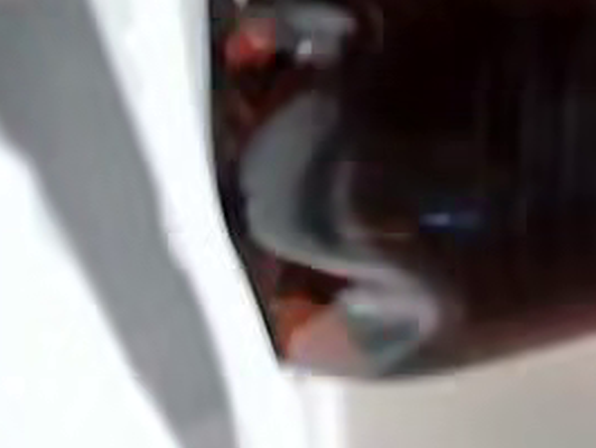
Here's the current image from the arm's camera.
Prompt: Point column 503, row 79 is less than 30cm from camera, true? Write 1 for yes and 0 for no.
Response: 1

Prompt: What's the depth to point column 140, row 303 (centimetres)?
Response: 12.8cm

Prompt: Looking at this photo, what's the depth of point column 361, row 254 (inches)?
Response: 6.4in

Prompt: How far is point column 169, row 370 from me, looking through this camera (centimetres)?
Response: 14.1cm

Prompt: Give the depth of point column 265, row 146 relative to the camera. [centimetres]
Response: 16.9cm

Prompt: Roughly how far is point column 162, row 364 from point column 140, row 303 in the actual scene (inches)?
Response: 0.6in

